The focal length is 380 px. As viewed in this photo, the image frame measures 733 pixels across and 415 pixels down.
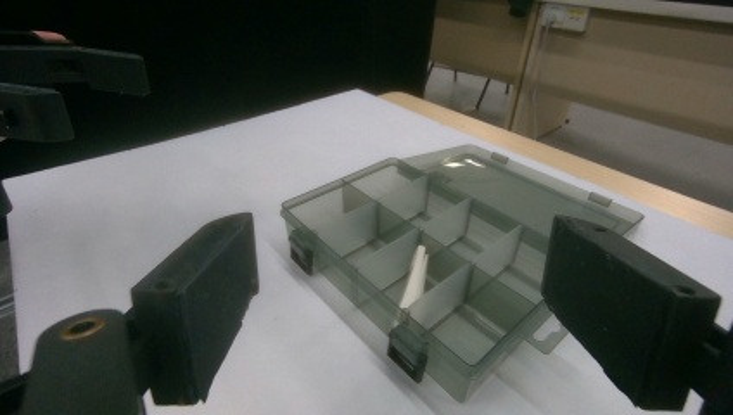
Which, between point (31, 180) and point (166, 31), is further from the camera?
point (166, 31)

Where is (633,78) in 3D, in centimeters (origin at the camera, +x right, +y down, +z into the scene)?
(98.2, -47.2, 136.7)

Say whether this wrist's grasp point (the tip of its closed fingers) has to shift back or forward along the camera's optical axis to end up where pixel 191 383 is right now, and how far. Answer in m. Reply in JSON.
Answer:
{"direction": "back", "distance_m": 0.047}

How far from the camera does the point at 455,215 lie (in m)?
0.310

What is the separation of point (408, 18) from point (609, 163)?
3.959 ft

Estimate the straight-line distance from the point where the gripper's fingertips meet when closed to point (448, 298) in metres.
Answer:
0.156

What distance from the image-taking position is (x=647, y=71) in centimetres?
132.8

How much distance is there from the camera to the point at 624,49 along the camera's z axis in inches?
53.15

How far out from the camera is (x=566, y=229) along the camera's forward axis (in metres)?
0.074

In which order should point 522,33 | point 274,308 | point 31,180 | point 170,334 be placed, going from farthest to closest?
point 522,33
point 31,180
point 274,308
point 170,334

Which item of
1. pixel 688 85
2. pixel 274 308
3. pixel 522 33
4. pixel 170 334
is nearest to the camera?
pixel 170 334

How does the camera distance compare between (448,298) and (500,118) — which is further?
(500,118)

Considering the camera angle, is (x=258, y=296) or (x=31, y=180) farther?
(x=31, y=180)

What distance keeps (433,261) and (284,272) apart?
118mm

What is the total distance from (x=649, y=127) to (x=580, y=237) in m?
2.610

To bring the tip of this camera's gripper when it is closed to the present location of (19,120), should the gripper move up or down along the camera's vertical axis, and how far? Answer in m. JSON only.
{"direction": "up", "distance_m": 0.046}

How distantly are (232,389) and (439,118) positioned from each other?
0.506 meters

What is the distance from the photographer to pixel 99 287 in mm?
288

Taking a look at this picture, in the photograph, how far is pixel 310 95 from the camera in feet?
3.522

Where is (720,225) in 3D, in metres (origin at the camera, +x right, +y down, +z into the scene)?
(0.365, 0.019, 0.384)

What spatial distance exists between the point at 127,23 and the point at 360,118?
48.7cm

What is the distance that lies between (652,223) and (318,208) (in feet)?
1.045

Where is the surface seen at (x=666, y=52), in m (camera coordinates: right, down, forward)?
(1.016, -0.522, 1.261)

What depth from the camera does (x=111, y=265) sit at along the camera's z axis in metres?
0.307

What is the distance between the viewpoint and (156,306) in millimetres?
61

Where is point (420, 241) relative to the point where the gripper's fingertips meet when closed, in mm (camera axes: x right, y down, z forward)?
(33, 19, 171)

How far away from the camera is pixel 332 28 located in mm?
1041
